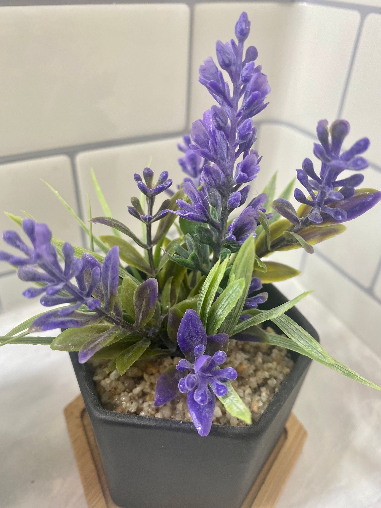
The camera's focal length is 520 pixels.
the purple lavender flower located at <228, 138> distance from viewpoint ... 17.6 centimeters
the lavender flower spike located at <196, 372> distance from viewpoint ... 17.1 centimeters
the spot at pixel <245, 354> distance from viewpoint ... 23.6 centimeters
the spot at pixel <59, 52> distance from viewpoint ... 26.3 centimeters
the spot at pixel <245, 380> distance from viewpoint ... 22.4 centimeters
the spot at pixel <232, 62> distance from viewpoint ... 16.7 centimeters
